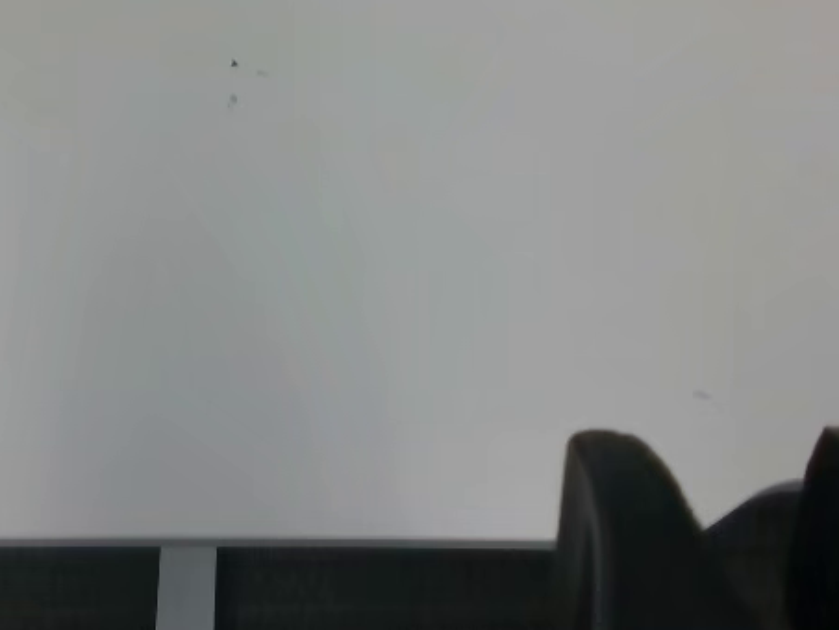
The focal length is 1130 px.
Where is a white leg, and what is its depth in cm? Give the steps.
Pixel: (186, 619)
Endpoints: (155, 615), (213, 617)
Size in the image = √((213 − 155)² + (617 − 615)²) = 58 px
Real size ≈ 6.4 cm
Distance = focal length × real size / size in the image = 1130 × 6.4 / 58 = 124.7 cm
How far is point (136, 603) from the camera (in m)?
1.311
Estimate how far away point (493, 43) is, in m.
0.566
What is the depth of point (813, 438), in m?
0.476
